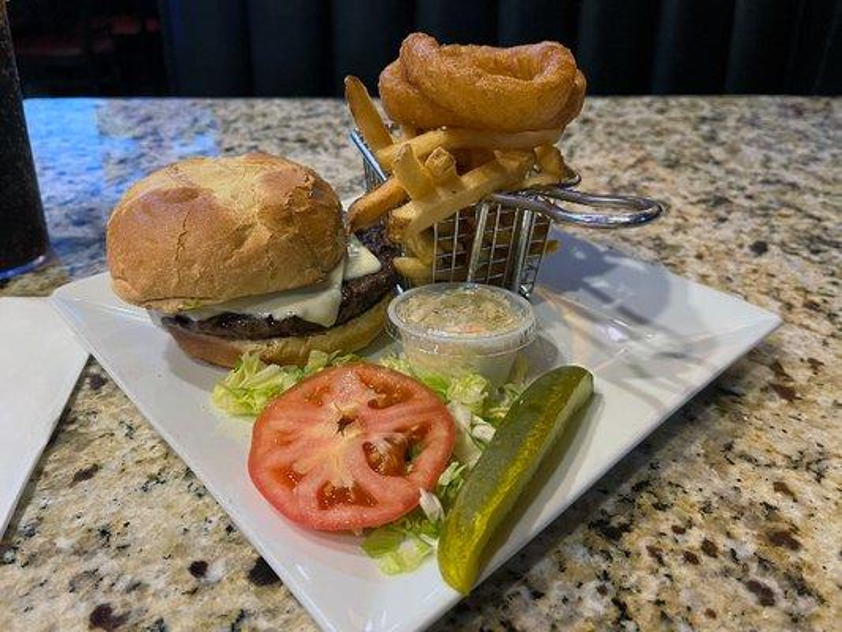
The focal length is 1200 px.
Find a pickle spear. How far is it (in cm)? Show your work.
Pixel: (507, 470)
Edges: (443, 575), (572, 367)
Size in the image = √((572 - 443)² + (575 - 367)²) = 245 px
Actual size ≈ 9.7 cm
Distance from the camera = focal length · actual size / size in the image = 1200 · 9.7 / 245 = 47.5 cm
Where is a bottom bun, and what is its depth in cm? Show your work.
Pixel: (286, 345)
Edges: (185, 351), (381, 331)
Size in the image = √((381 - 185)² + (351 - 331)²) = 197 px
Actual size ≈ 9.4 cm
Distance from the camera = focal length · actual size / size in the image = 1200 · 9.4 / 197 = 57.3 cm
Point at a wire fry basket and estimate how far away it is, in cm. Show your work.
Pixel: (512, 228)
Edges: (367, 190), (664, 209)
Size in the image = √((664 - 367)² + (209 - 190)²) = 298 px
Actual size ≈ 15.0 cm
Distance from the camera = focal length · actual size / size in the image = 1200 · 15.0 / 298 = 60.4 cm
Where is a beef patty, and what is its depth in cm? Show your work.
Pixel: (294, 324)
Edges: (168, 324), (392, 270)
Size in the image = √((392 - 168)² + (324 - 270)²) = 230 px
Actual size ≈ 11.1 cm
Distance from the camera = focal length · actual size / size in the image = 1200 · 11.1 / 230 = 57.9 cm
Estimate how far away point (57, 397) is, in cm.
54.9
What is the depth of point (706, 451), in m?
0.527
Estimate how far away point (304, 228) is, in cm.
56.2
